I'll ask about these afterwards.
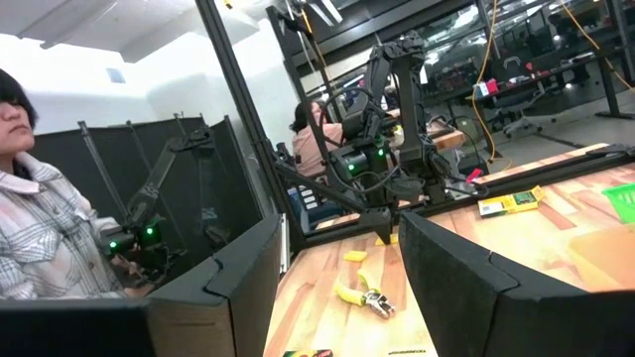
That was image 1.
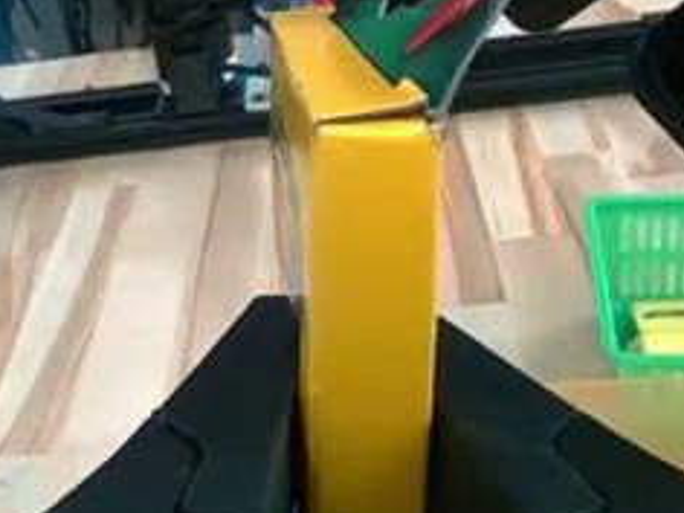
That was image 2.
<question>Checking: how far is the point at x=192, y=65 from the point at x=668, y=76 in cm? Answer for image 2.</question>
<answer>About 48 cm</answer>
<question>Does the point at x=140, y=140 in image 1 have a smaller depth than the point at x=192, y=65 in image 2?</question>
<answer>No</answer>
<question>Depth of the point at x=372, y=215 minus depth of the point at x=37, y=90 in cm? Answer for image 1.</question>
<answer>About -217 cm</answer>
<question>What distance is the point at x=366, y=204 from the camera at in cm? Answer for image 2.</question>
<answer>About 8 cm</answer>
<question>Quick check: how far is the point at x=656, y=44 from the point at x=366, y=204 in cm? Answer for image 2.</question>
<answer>About 15 cm</answer>
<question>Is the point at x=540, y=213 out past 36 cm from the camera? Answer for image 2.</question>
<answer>Yes</answer>
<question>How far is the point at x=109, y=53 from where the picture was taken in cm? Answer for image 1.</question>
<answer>About 357 cm</answer>
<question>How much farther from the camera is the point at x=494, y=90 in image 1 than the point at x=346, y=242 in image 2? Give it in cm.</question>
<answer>344 cm</answer>
